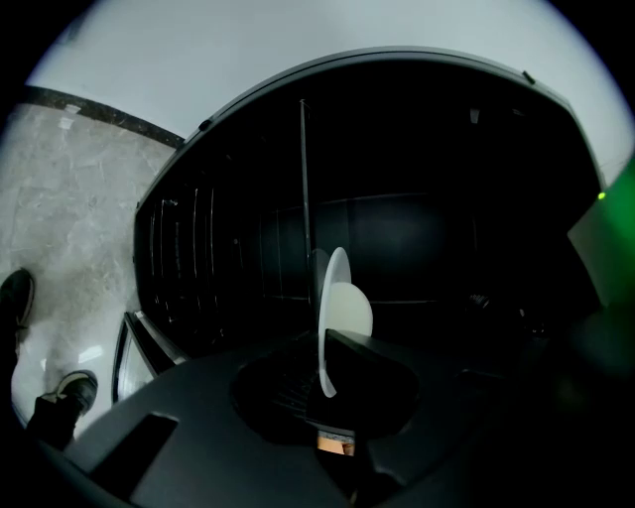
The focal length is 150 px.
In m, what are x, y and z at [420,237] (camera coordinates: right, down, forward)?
(0.233, -0.039, 0.306)

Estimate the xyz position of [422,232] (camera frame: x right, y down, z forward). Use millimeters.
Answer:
(237, -51, 303)

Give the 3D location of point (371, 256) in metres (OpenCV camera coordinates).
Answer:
(0.124, 0.004, 0.342)

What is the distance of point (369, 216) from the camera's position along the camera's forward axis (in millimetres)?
335

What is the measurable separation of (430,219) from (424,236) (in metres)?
0.042

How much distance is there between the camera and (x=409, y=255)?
0.316 meters

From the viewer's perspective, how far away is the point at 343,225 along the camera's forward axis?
1.164 ft

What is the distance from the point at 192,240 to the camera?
0.270 meters

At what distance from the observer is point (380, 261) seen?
338mm

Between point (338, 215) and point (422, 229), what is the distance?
0.200m

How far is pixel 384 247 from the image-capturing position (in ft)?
1.092

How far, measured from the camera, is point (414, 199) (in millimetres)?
303

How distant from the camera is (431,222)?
0.295 meters

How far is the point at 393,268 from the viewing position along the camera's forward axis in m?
0.330
